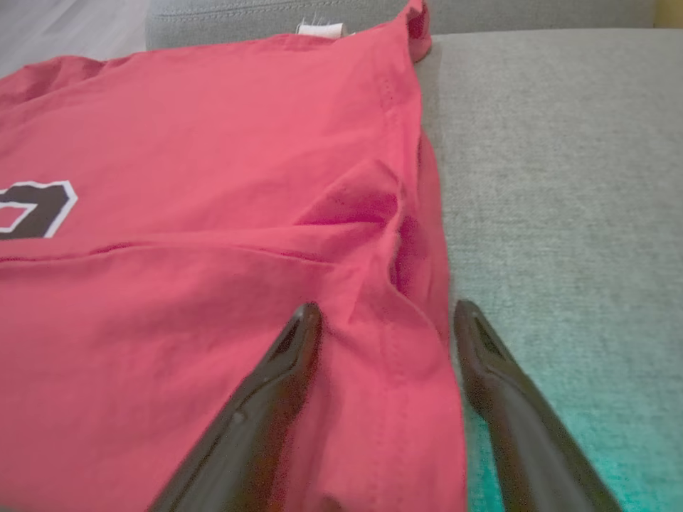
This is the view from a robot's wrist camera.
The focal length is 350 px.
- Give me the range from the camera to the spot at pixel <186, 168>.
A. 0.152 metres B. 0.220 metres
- A
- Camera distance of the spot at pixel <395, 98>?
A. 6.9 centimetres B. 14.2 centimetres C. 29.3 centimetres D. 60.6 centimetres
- B
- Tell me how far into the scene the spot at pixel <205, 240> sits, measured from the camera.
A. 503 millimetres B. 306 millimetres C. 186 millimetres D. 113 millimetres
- D
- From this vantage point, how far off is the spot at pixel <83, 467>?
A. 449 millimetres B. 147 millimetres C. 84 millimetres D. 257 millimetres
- C
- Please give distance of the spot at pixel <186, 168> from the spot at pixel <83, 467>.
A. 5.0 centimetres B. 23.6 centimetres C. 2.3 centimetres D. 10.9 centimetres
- D
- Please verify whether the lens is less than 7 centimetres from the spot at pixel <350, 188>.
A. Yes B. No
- B
